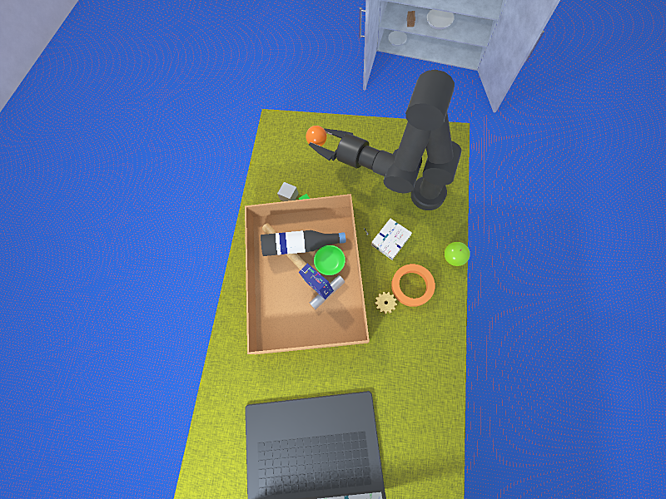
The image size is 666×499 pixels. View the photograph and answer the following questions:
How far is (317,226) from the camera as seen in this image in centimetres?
101.7

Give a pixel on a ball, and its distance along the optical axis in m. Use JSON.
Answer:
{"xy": [316, 135], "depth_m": 0.915}

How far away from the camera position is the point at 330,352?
0.91m

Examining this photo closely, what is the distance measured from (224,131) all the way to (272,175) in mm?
1092

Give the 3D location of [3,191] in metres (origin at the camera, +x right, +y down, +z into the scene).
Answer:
(-1.848, -0.325, 1.943)

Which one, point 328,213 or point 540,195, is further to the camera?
point 540,195

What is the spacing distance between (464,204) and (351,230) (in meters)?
0.34

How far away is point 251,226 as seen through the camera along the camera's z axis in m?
1.01

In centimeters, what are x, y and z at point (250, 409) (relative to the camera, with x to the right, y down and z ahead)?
(-20.6, 40.2, 86.8)

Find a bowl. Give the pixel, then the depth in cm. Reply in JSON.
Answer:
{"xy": [329, 260], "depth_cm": 97.9}

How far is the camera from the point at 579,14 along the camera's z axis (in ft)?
6.84

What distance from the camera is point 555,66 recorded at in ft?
6.51

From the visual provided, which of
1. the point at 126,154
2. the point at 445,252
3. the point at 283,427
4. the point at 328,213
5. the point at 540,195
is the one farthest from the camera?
the point at 126,154

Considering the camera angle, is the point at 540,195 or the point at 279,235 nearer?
the point at 279,235

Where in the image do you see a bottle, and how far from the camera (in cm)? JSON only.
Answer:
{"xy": [297, 242], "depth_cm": 93.3}

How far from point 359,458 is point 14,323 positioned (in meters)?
1.86

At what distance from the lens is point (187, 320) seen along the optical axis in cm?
166.2

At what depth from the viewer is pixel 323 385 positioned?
2.909 feet

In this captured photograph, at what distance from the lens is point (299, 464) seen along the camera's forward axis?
2.708ft

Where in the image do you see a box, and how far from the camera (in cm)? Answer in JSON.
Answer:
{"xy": [316, 281], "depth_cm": 86.1}

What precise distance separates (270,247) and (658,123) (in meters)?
2.20
